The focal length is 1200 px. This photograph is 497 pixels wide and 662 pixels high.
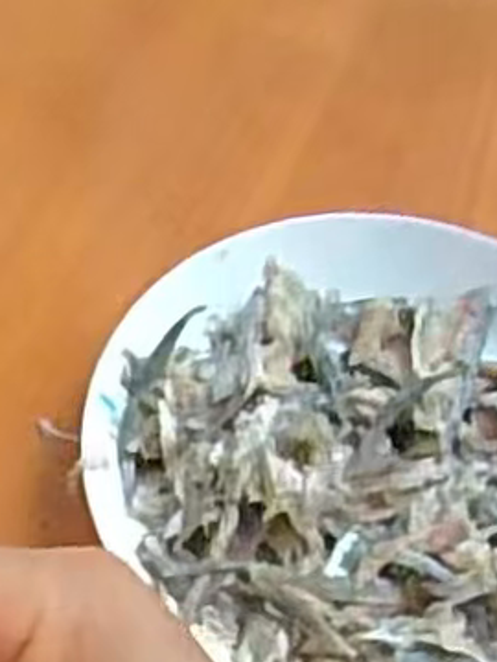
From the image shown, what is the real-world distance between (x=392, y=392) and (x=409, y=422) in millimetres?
12

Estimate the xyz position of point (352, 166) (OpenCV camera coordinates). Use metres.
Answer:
(0.048, -0.075, 0.549)

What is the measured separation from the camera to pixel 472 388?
16.94 inches

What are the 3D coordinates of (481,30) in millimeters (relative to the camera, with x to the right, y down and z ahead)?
(120, -155, 619)

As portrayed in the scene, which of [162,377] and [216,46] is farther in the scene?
[216,46]

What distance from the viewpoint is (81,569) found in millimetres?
233

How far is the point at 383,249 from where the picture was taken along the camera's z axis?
1.501 ft

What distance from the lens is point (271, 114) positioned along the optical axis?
56.5 centimetres

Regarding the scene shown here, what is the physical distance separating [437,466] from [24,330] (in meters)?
0.173

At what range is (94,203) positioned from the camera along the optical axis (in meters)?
0.522

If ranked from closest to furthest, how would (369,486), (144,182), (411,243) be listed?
1. (369,486)
2. (411,243)
3. (144,182)

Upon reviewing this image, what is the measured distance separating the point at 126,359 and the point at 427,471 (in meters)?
0.110

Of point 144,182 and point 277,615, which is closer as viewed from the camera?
point 277,615

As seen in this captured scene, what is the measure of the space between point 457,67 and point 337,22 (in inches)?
2.61

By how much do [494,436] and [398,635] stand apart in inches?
3.91

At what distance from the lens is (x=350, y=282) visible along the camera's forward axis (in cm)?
45.9

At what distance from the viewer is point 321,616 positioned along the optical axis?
1.176 ft

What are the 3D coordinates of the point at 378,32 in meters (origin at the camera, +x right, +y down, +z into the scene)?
(0.066, -0.153, 0.614)

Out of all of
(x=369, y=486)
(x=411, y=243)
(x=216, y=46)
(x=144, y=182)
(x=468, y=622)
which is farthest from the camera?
(x=216, y=46)

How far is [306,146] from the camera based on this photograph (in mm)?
553

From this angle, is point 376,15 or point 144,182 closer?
point 144,182

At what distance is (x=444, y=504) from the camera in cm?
39.1

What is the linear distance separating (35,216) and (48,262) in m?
0.026
